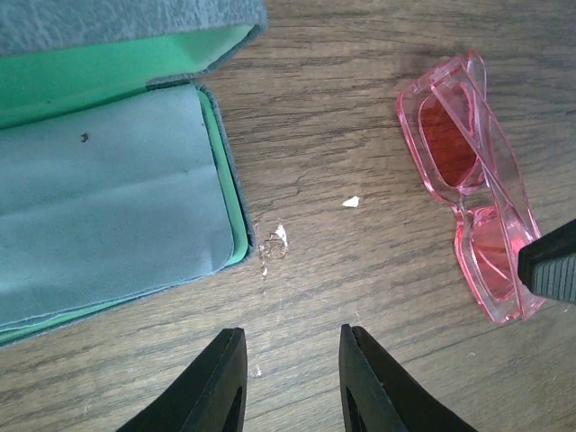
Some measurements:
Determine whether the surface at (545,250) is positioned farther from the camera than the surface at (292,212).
nope
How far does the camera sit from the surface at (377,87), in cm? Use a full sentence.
Measured from the camera, the surface at (377,87) is 16.1 centimeters away.
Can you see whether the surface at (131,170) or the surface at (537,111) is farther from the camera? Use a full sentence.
Of the two, the surface at (131,170) and the surface at (537,111), the farther is the surface at (537,111).
